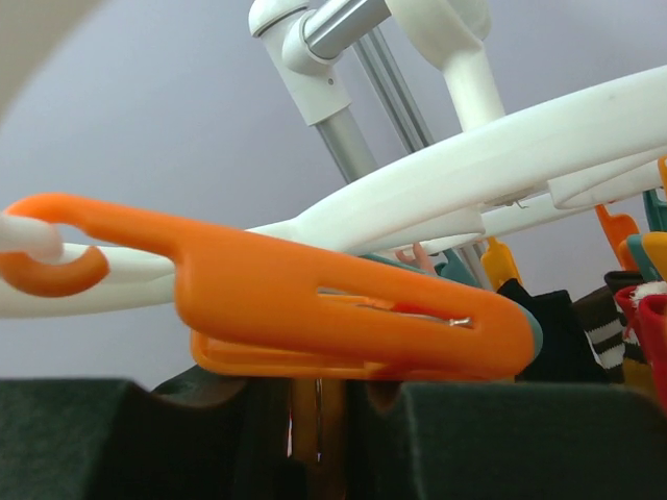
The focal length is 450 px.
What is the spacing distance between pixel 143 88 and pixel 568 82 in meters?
0.459

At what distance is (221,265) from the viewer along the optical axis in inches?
2.52

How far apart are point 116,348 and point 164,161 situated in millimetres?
219

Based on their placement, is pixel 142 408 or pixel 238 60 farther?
pixel 238 60

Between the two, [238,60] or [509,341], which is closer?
[509,341]

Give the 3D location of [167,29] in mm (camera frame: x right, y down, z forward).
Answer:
(-194, -258, 521)

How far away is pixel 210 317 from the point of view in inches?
2.46

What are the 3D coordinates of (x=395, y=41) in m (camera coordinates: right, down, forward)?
(0.084, -0.284, 0.604)

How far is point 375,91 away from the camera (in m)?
0.638

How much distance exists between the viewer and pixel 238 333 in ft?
0.209

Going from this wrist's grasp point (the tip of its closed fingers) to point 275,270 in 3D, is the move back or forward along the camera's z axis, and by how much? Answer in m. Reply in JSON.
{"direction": "back", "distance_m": 0.083}

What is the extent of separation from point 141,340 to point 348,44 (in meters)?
0.440

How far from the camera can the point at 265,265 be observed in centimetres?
6.6

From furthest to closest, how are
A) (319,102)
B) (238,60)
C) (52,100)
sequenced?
(238,60) > (52,100) > (319,102)

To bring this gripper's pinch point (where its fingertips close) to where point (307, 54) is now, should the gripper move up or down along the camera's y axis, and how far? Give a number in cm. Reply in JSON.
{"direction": "up", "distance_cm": 10.9}

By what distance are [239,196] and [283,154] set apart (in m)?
0.081

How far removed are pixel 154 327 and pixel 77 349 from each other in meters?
0.081

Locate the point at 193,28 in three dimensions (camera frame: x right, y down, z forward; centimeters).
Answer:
(-16.8, -26.5, 53.3)

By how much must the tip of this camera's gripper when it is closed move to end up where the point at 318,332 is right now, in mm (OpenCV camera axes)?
(2, -6, -82)

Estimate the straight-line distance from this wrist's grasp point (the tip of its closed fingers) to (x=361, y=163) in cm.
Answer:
10.9

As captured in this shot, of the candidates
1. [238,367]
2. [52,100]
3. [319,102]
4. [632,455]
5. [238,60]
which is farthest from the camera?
[238,60]

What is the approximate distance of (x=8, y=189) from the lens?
459mm

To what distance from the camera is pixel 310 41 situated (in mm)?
201

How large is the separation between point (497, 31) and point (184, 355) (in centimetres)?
51.1

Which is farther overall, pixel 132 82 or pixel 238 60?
pixel 238 60

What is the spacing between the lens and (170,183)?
524 millimetres

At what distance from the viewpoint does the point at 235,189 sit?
1.826ft
